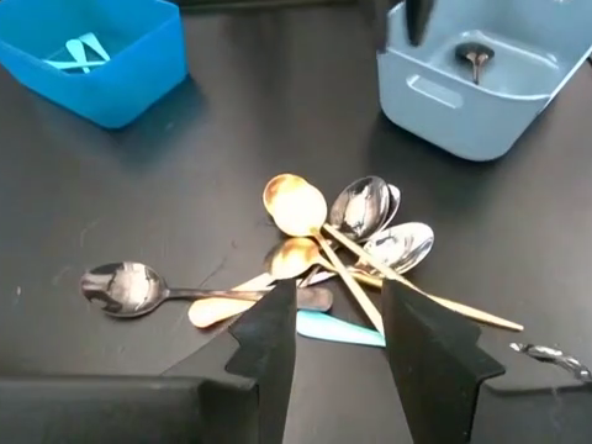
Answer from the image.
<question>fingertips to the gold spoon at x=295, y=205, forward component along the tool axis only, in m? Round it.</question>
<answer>0.17 m.</answer>
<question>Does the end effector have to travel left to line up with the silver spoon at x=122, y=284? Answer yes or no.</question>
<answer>Yes.</answer>
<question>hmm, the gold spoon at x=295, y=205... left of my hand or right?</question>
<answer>Left.</answer>
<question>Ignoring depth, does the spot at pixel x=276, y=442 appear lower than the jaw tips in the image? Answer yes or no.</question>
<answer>Yes.</answer>
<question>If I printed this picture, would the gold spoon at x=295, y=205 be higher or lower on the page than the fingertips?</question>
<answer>Higher.</answer>
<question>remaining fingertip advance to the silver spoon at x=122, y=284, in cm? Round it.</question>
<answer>14 cm.</answer>
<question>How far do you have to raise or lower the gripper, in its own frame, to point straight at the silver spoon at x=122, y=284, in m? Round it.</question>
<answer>Down 0.07 m.</answer>
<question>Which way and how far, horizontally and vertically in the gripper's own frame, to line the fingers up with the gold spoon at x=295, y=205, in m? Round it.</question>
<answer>Left 0.01 m / down 0.03 m.</answer>
